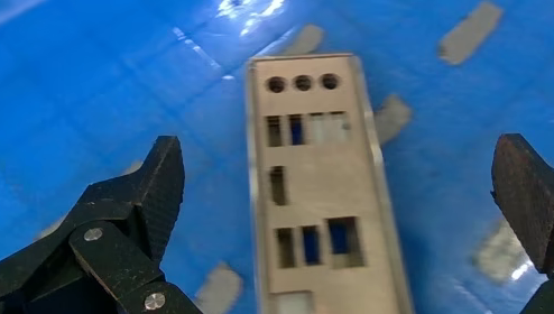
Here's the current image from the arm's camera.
Camera-to-surface at (365, 293) range? A rough figure will do.
148 mm
Camera-to-surface at (419, 221) range? A rough figure will do.
171 mm
Camera-to-surface at (408, 184) range? A rough figure will do.
177 mm
Camera-to-surface at (406, 201) range? A rough figure will do.
174 mm
Camera-to-surface at (453, 225) range? A rough figure will do.
170 mm
Camera-to-surface at (260, 223) range? A rough figure will do.
161 mm
Could you estimate how far the surface at (229, 14) is from the camera? A rough figure will do.
216 mm
Not the pixel distance, the real one: how far is the surface at (406, 201) from the surface at (229, 14)? A rough figure will do.
113 mm
